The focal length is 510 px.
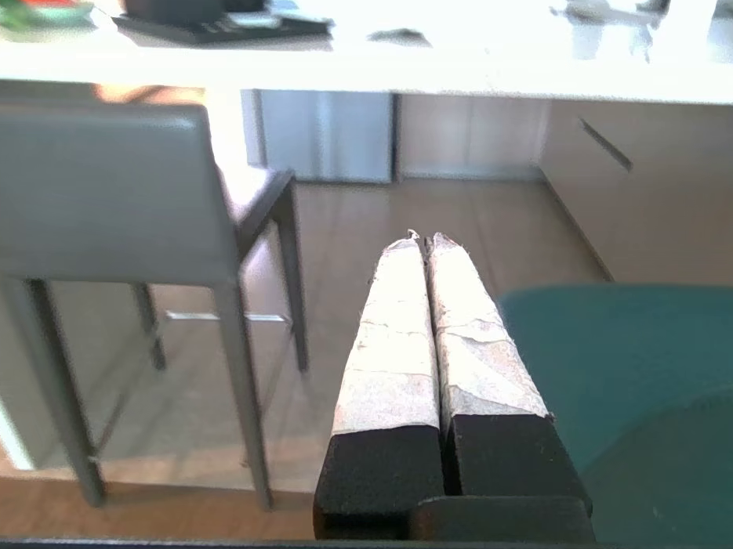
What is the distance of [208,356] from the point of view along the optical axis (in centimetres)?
142.3

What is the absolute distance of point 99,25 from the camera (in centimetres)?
81.8

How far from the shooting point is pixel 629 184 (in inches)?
59.90

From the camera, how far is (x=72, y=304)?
1214 millimetres

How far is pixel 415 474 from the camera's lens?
72 mm

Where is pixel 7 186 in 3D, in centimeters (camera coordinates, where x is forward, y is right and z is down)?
(69.2, -48.2, -11.9)

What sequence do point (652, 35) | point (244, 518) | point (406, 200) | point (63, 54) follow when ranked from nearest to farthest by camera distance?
point (63, 54), point (652, 35), point (244, 518), point (406, 200)

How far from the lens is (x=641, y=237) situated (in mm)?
1436

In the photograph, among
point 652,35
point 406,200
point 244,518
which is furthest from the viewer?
point 406,200

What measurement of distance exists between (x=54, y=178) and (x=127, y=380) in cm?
81.7

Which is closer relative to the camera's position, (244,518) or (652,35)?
(652,35)

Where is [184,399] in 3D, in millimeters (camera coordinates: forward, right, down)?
(1287, -457, 316)

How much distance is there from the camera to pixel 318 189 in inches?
97.19

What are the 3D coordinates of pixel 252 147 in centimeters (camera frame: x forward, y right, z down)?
(251.5, -55.8, -62.1)

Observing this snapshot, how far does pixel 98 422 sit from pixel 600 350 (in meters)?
1.171

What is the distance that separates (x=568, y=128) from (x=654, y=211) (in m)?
0.827

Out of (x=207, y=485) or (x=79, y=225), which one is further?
(x=207, y=485)

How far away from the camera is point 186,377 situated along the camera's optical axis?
1.357 metres

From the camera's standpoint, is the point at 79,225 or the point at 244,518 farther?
the point at 244,518

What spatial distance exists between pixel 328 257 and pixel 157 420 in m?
0.880

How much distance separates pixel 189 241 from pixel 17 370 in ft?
2.016

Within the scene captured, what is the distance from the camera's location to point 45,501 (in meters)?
1.043

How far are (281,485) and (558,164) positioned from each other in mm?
1772
